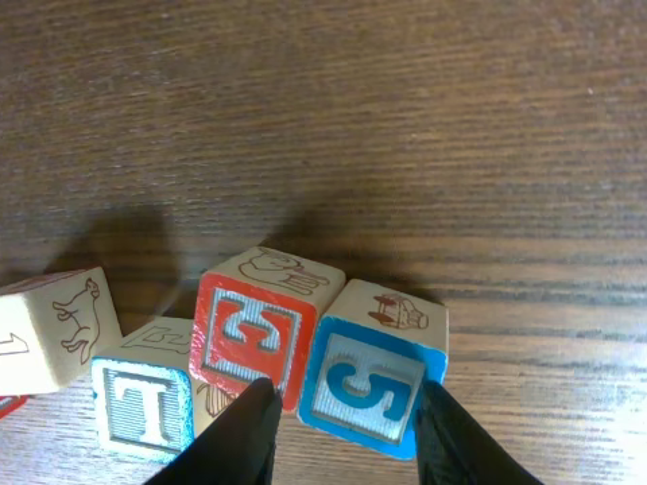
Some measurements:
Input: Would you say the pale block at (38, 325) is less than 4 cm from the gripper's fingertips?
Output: No.
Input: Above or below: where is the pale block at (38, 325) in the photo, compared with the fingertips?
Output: Above.
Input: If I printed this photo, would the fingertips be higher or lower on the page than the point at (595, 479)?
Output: Higher.
